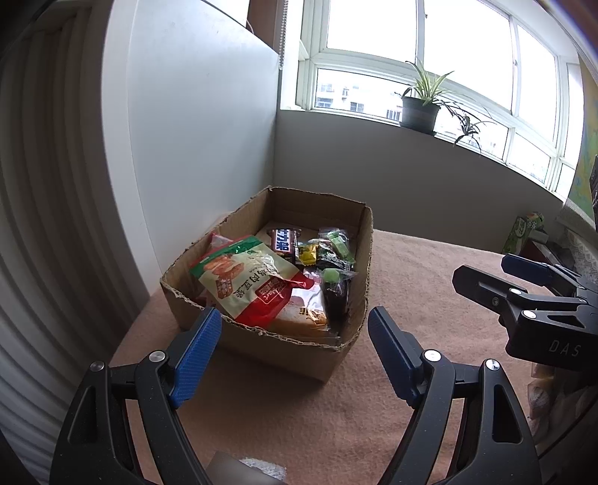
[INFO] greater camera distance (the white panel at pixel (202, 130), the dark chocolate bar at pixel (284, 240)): The white panel.
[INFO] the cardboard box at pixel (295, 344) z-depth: 13.6 centimeters.
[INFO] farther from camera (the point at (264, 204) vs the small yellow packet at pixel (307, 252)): The point at (264, 204).
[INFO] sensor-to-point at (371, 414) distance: 14.2 centimeters.
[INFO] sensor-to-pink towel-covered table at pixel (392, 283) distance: 28.0 centimeters.
